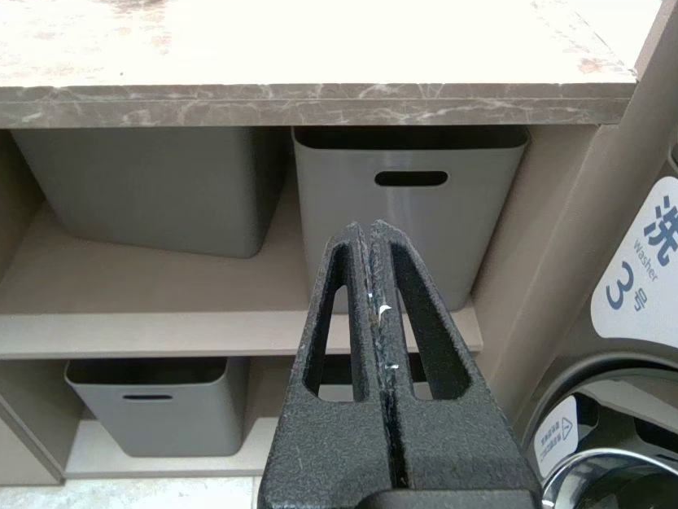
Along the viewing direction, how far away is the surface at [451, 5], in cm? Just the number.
51.5
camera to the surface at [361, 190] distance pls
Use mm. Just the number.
595
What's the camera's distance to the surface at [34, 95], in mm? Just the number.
391
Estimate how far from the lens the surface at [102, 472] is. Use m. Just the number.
1.009
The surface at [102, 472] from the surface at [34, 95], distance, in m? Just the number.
0.859
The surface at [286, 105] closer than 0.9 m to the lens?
yes
